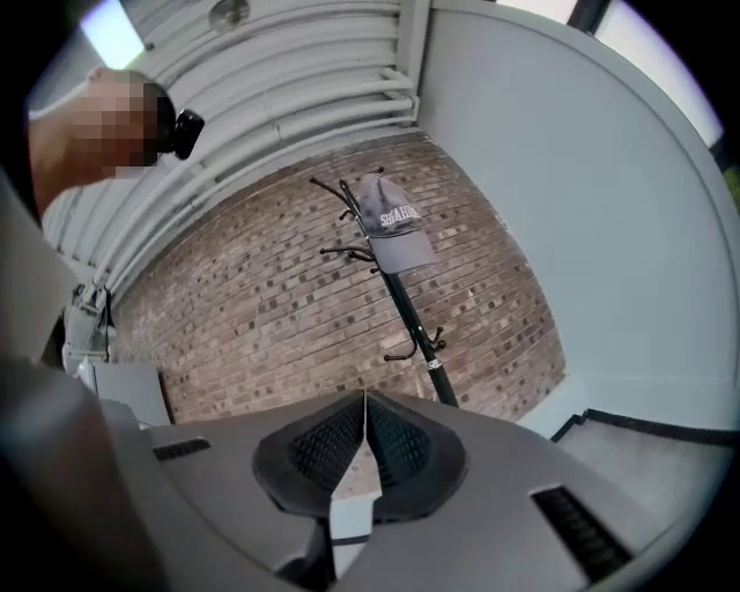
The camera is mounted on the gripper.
the cap at pixel <391, 221> - width: 4.8 inches
